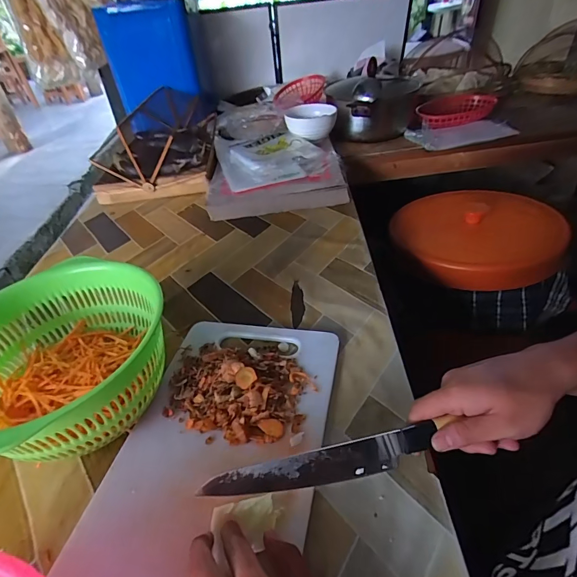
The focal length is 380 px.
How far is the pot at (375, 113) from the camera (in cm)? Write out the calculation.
Opposite edges: (325, 93), (417, 93)
Physical span ≈ 23.2 cm
Span in the image = 417 - 325 = 92 px
Distance = focal length · physical span / span in the image = 380 · 23.2 / 92 = 95.8 cm
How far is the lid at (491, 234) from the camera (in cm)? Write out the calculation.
Opposite edges: (389, 233), (571, 233)
Physical span ≈ 36.7 cm
Span in the image = 571 - 389 = 182 px
Distance = focal length · physical span / span in the image = 380 · 36.7 / 182 = 76.6 cm
